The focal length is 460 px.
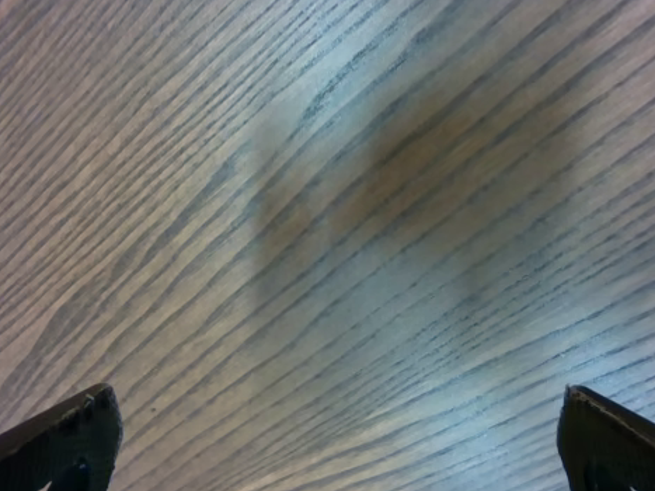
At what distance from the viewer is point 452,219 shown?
163mm

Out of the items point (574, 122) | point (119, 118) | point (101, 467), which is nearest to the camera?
point (101, 467)

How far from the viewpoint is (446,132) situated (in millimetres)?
154

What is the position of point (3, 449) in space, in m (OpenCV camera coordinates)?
(-0.047, 0.030, 0.066)

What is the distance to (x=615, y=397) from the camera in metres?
0.17

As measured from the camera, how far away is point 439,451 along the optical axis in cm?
19.4

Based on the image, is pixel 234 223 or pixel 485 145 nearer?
pixel 485 145

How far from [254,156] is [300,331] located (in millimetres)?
73

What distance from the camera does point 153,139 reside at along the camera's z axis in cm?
17.3

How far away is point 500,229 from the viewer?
0.527 feet

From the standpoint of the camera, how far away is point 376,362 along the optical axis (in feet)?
0.61

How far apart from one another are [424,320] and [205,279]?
0.295ft

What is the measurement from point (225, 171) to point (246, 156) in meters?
0.01

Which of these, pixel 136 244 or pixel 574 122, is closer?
pixel 574 122

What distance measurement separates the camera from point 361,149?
0.527 ft

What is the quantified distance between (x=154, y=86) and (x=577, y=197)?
0.15 m

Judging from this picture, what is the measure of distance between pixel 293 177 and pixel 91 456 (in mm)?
109

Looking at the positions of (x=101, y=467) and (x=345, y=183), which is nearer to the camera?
(x=101, y=467)

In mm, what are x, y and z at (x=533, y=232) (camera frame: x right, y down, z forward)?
(73, -5, 159)

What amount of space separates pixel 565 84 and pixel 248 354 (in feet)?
0.51

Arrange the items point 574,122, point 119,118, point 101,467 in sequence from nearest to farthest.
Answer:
point 101,467
point 574,122
point 119,118

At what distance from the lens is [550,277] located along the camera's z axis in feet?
0.53

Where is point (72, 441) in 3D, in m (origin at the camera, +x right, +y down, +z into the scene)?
(-0.044, 0.034, 0.079)
